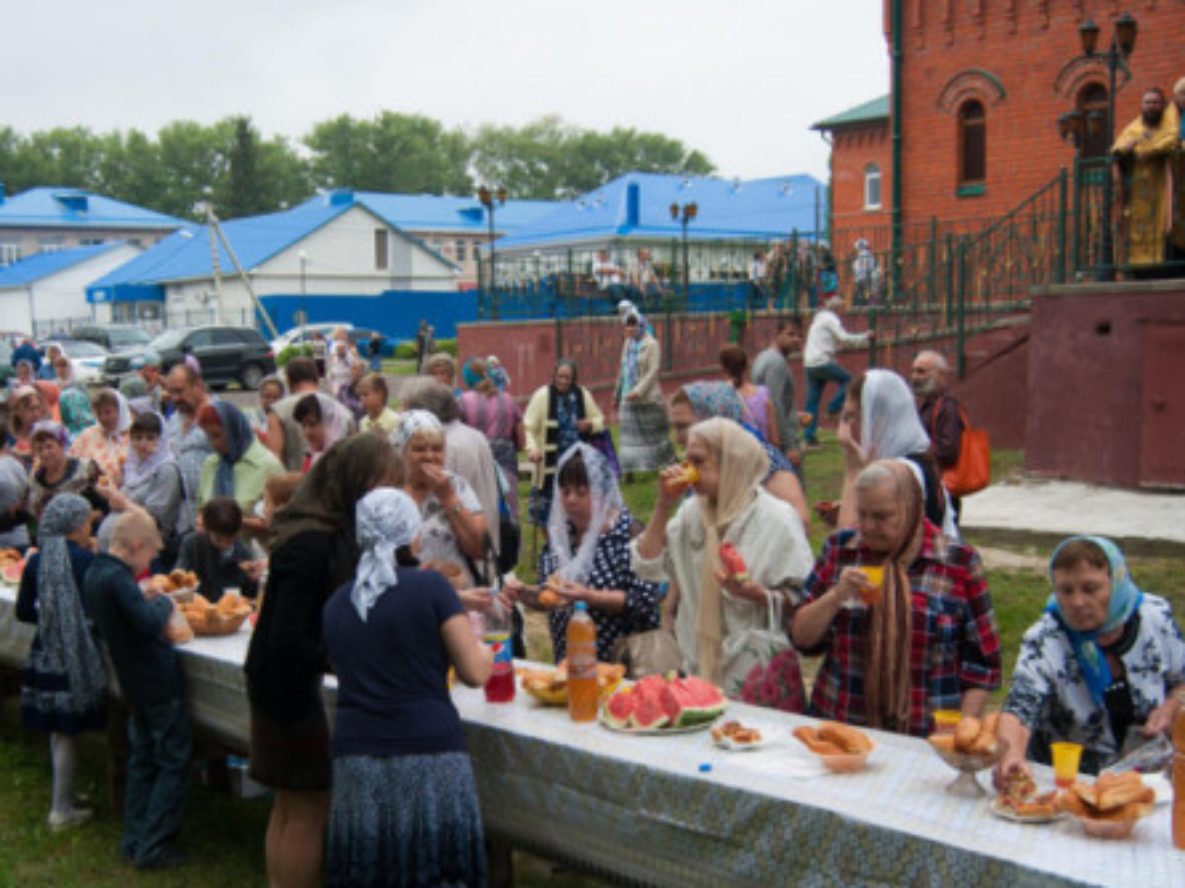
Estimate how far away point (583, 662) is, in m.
4.95
